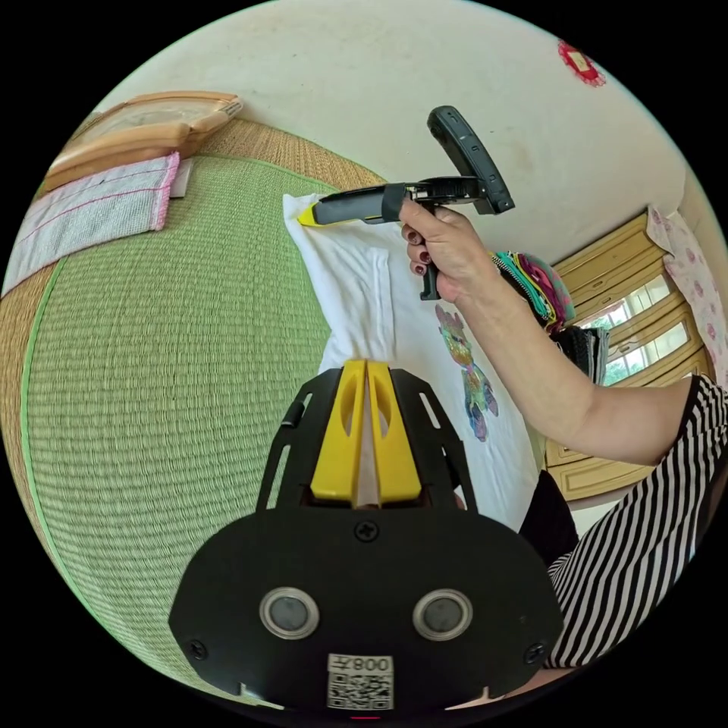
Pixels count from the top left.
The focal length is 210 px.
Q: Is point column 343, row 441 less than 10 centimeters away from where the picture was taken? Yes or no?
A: Yes.
